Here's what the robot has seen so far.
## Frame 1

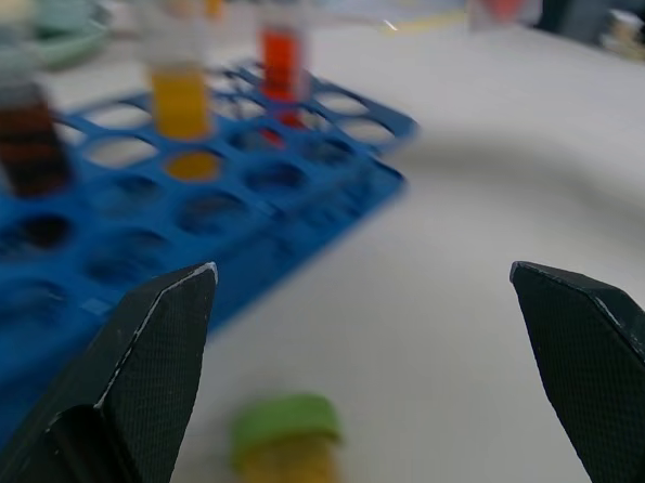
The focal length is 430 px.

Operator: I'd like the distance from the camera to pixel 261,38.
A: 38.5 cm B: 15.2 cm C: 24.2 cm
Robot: C
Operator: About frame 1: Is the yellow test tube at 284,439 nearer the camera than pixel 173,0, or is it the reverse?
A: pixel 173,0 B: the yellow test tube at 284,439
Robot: B
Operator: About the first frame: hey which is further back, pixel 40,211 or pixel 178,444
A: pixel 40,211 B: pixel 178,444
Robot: A
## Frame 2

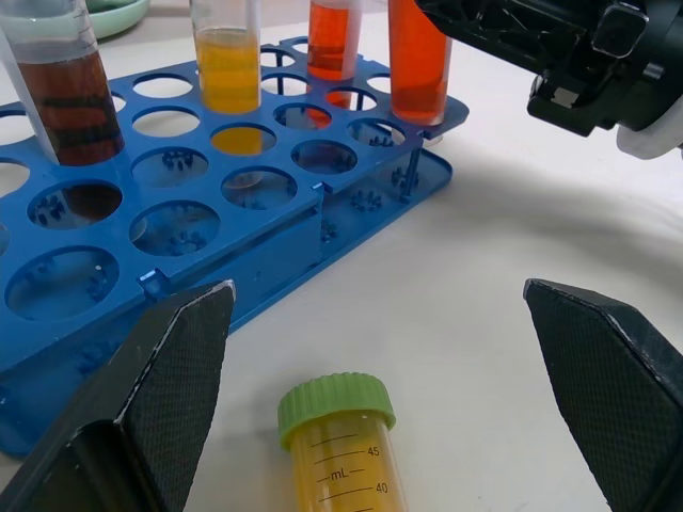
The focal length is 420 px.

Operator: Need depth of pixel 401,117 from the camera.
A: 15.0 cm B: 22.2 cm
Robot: B
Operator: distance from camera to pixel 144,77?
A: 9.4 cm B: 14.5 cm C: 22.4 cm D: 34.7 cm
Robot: C
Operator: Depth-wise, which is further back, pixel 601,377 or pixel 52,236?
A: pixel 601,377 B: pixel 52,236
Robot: B
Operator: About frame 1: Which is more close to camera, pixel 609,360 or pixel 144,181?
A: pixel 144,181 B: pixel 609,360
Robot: B
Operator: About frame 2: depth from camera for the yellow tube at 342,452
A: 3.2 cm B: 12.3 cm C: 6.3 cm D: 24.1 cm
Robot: B
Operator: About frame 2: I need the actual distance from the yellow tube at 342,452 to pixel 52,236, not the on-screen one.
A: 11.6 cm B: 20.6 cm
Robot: A
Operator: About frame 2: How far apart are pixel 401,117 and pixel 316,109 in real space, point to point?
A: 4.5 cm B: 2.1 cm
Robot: A
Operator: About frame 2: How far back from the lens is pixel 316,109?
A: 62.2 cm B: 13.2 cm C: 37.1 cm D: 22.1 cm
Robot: D
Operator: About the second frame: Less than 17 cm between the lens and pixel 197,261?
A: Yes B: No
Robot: A
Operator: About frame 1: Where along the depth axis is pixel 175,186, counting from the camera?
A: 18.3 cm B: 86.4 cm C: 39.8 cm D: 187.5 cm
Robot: A
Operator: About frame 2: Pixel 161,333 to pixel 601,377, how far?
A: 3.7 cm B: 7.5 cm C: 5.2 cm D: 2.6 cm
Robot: B
